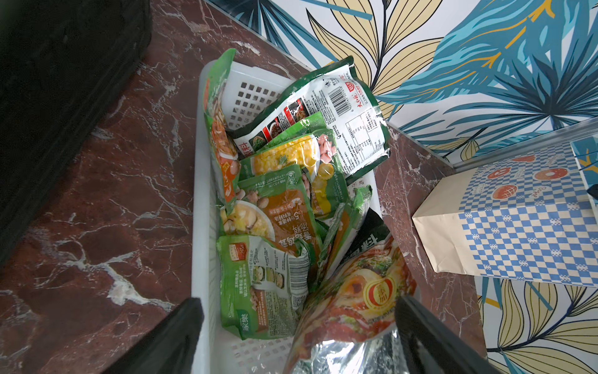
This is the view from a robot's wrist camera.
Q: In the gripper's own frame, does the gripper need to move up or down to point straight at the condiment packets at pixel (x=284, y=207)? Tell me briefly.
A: Move the gripper down.
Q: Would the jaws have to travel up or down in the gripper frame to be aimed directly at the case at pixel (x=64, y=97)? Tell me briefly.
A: Move up.
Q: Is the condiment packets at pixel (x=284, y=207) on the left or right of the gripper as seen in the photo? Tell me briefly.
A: Left!
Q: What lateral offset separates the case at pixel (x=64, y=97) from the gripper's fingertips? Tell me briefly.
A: It's 0.200 m to the left.
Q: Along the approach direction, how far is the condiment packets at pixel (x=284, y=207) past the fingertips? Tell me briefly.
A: Looks like 0.172 m.
